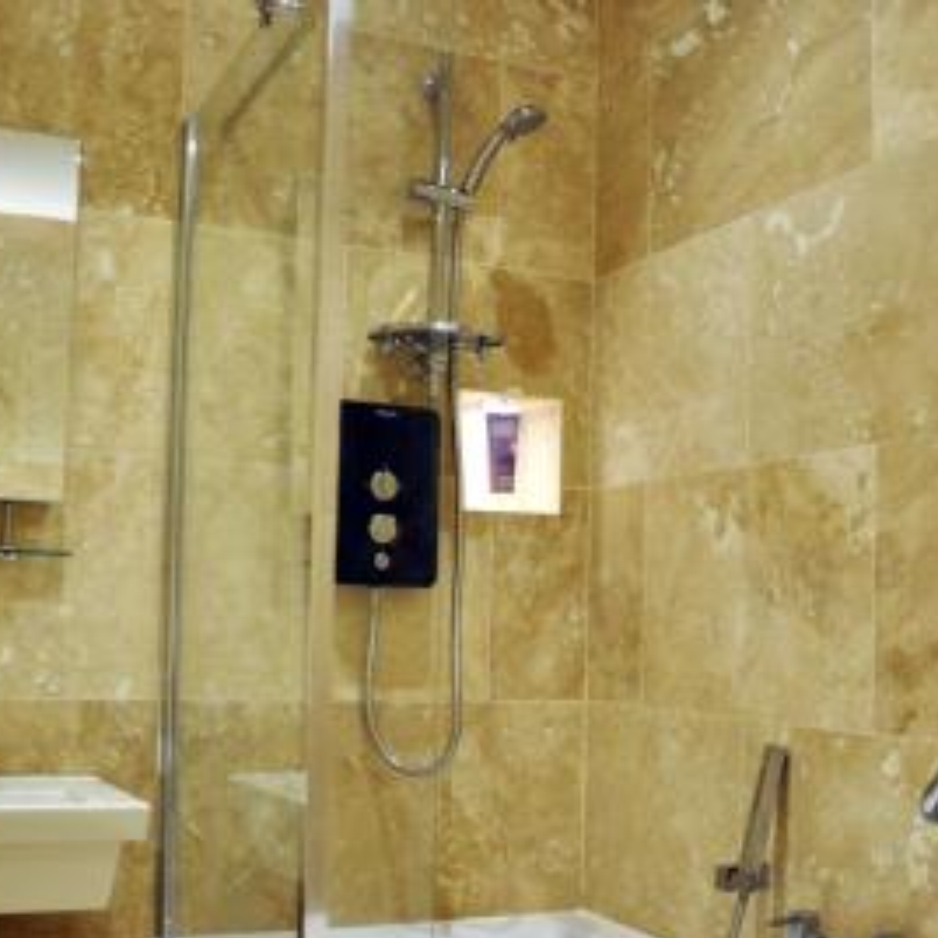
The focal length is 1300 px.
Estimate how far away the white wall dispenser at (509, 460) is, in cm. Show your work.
Opposite edges: (509, 395), (509, 514)
True size ~ 24.4 cm
Size in the image = 514 - 395 = 119 px
Depth = focal length * true size / size in the image = 1300 * 24.4 / 119 = 266.6 cm
